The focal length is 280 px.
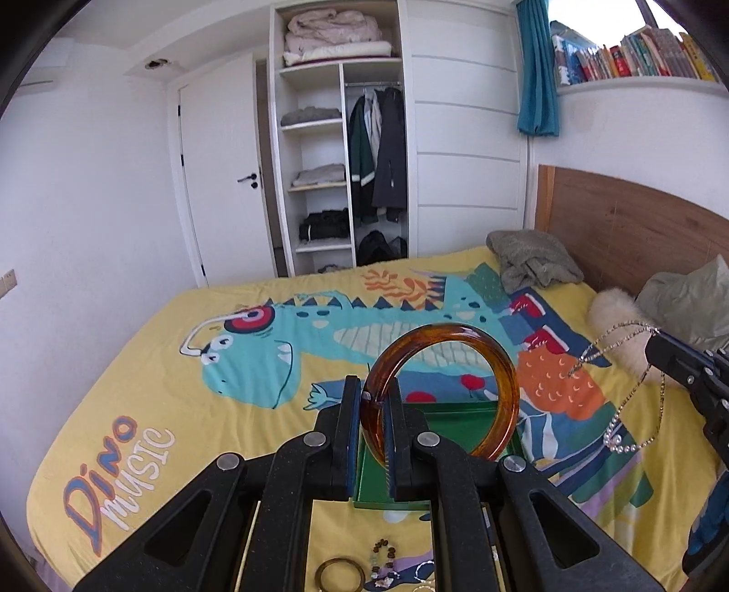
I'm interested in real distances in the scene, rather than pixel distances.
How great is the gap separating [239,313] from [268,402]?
19.41 inches

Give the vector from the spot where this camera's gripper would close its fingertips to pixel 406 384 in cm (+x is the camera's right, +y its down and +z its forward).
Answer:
(8.1, 13.4, 49.5)

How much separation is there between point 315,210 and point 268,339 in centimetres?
137.5

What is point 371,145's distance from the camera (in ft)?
4.63

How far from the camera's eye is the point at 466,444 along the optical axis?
47.3 cm

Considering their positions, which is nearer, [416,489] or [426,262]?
[416,489]

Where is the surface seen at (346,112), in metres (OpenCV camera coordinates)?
(-0.137, -1.091, 1.267)

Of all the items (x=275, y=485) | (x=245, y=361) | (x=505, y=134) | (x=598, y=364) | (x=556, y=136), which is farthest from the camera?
(x=505, y=134)

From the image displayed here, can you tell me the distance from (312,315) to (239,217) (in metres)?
1.44

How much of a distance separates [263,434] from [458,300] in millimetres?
740

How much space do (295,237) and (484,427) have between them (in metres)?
1.51

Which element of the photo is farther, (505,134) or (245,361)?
(505,134)

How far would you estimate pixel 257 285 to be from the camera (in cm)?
119.7

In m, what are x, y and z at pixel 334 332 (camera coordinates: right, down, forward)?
(-0.107, 0.064, 0.825)

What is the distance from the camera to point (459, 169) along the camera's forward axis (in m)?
1.37

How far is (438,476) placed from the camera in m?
0.06

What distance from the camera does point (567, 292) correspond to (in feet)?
2.48

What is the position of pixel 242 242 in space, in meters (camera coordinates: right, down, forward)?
(-1.002, -0.526, 1.983)

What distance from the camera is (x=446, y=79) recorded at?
1.10 m

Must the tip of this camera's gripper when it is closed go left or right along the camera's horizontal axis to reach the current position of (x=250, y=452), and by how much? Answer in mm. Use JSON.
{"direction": "left", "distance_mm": 238}

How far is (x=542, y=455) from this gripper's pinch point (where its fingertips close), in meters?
0.50

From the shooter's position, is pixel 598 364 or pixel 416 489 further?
pixel 598 364

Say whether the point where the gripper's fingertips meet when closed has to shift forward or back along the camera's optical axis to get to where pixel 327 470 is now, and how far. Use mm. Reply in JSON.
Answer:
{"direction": "back", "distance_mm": 59}

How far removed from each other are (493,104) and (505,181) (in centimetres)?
48.4

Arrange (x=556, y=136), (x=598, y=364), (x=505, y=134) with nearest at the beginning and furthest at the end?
(x=598, y=364), (x=556, y=136), (x=505, y=134)

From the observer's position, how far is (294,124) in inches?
50.78

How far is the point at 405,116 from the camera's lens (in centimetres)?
125.8
